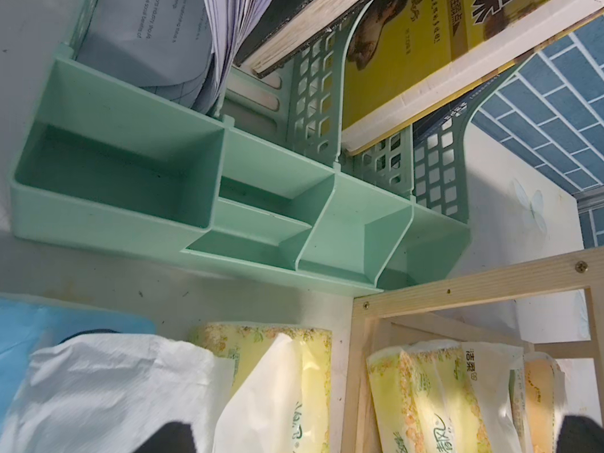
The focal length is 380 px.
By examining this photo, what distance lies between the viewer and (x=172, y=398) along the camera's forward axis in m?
0.206

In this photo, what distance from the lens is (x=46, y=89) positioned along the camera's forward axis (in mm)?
203

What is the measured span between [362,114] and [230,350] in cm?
20.6

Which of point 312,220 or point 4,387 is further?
point 312,220

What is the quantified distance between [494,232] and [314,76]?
1.200 feet

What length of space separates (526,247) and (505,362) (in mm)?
296

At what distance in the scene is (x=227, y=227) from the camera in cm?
29.6

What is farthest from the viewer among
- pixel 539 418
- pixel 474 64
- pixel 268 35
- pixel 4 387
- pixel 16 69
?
pixel 539 418

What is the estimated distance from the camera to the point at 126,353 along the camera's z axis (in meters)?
0.204

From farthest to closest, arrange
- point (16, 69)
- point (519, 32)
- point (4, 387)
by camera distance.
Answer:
point (16, 69)
point (519, 32)
point (4, 387)

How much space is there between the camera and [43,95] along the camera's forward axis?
0.665 feet

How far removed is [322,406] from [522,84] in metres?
0.509

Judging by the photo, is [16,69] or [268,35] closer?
[16,69]

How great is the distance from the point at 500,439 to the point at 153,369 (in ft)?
0.998

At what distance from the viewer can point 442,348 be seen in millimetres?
325

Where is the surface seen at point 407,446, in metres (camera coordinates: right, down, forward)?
(0.081, 0.153, 0.284)

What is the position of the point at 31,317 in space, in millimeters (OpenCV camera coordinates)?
(-123, 39, 211)

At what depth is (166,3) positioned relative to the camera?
308 mm

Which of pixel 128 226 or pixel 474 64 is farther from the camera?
pixel 474 64

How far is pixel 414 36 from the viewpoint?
0.298 m

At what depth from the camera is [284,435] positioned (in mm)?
258

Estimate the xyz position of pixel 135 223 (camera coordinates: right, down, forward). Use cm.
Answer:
(-8.2, -0.2, 21.7)

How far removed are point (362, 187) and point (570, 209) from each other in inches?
26.22
